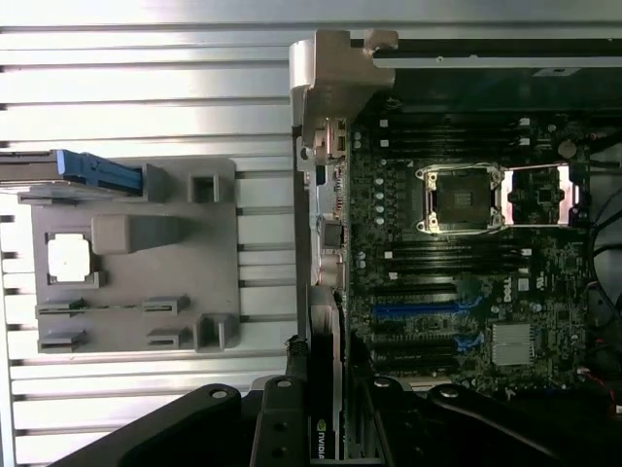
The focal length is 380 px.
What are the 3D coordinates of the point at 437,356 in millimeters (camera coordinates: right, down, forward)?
(139, 130, 417)

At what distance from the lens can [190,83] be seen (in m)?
0.41

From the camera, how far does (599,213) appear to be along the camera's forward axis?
0.39m

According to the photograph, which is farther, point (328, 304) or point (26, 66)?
point (26, 66)

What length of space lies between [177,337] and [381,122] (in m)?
0.30

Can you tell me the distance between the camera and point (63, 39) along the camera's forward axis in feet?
1.34

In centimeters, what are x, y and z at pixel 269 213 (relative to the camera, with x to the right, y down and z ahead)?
(-4.5, -2.7, 42.4)

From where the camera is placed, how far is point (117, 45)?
16.17 inches

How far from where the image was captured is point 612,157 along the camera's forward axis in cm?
43.2

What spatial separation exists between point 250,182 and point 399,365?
0.846 ft

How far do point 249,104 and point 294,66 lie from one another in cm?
17.2

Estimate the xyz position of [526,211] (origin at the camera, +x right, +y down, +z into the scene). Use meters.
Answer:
(0.235, -0.029, 0.413)

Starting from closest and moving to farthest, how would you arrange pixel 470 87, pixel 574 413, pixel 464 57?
1. pixel 464 57
2. pixel 470 87
3. pixel 574 413

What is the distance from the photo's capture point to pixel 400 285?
411 mm

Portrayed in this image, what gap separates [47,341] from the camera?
392 mm

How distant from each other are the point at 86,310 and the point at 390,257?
32.1 centimetres

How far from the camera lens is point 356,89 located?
0.394ft

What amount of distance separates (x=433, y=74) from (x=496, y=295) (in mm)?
258

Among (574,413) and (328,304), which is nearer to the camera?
(328,304)

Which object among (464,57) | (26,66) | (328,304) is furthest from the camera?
(26,66)

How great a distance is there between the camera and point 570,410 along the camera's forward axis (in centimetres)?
39.0

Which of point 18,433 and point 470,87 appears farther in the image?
point 18,433

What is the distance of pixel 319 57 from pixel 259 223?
317 millimetres
